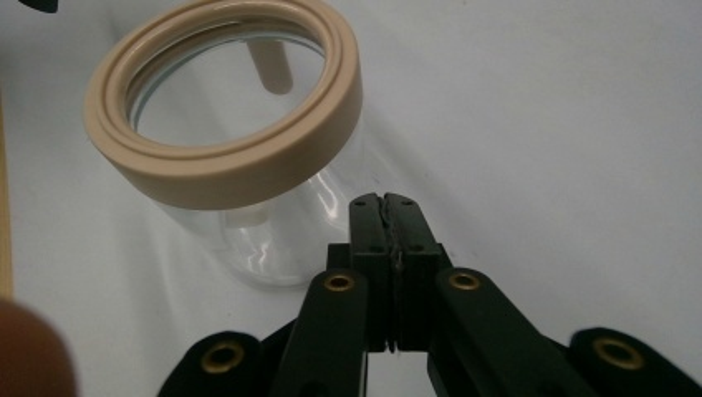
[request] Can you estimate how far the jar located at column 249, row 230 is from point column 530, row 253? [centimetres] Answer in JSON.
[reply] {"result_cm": 13.4}
